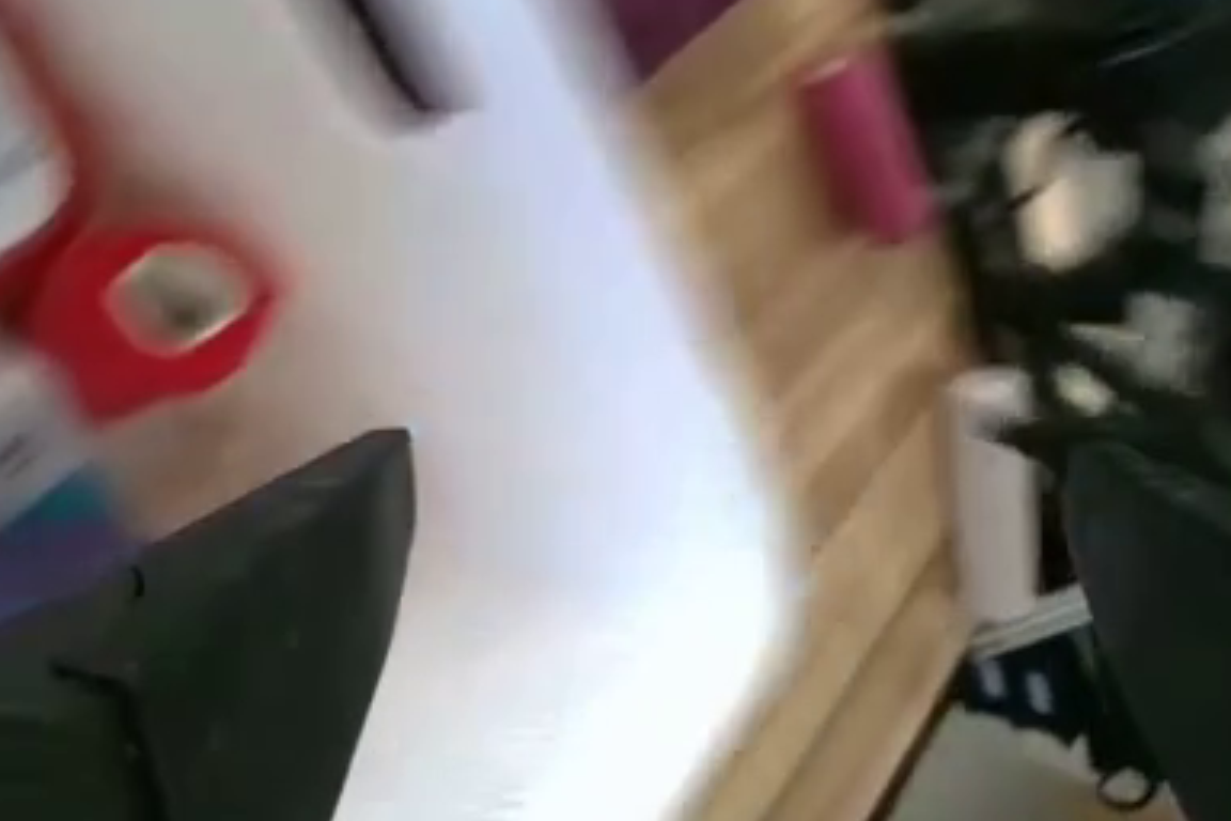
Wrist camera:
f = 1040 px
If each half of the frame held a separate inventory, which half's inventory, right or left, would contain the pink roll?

Right.

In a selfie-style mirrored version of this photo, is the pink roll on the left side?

Yes.

